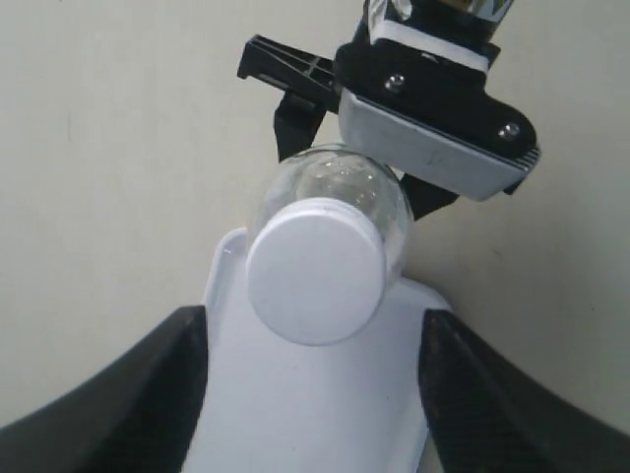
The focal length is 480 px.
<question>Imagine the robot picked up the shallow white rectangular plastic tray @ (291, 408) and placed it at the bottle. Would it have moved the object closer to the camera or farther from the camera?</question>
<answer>closer</answer>
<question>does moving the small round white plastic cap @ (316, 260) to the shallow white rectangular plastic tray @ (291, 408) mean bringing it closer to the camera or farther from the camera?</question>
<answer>farther</answer>
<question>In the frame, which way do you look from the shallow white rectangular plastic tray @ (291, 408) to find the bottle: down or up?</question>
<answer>up</answer>
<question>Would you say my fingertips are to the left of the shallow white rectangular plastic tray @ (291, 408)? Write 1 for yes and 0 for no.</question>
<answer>0</answer>
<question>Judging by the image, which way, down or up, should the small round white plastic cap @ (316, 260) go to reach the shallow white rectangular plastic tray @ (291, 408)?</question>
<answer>down</answer>
